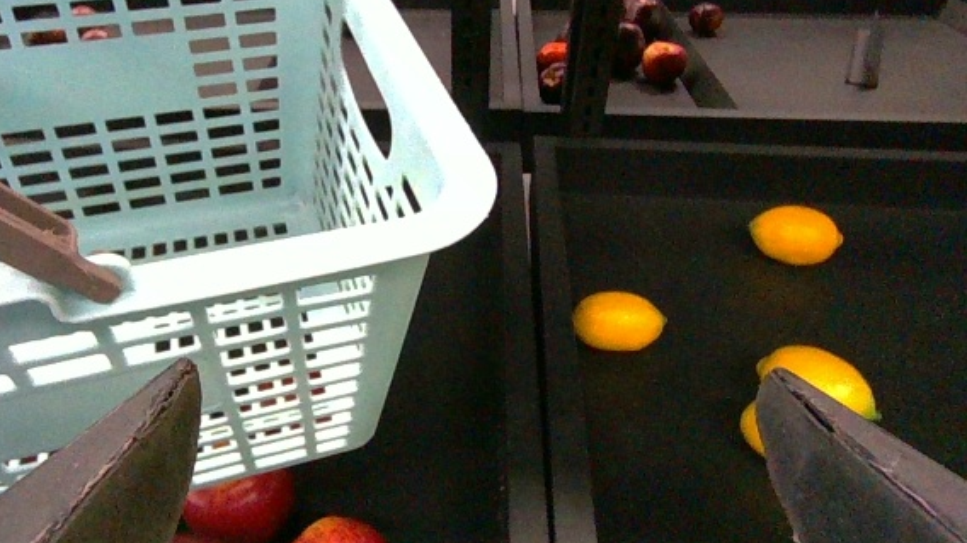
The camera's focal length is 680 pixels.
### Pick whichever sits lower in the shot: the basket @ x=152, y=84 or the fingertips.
In the shot, the fingertips appear lower than the basket @ x=152, y=84.

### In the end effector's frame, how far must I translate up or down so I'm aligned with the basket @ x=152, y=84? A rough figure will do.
Shift 6 centimeters down.

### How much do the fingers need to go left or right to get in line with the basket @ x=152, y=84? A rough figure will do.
18 centimeters to the left, approximately.

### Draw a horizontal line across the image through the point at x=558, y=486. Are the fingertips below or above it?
In the image, the fingertips are above the point at x=558, y=486.

